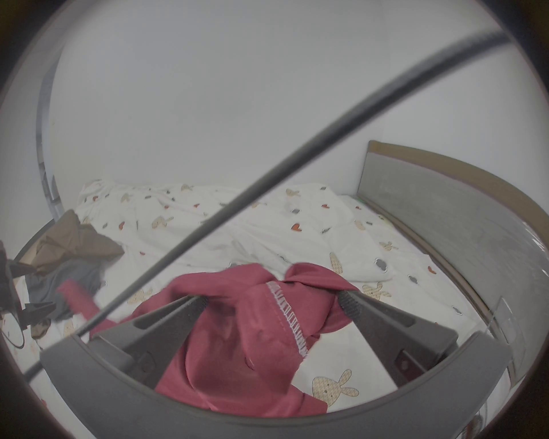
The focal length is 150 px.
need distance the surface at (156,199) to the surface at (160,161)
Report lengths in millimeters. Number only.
341
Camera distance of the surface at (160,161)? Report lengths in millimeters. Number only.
725
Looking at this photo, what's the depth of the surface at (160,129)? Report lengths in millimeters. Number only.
640
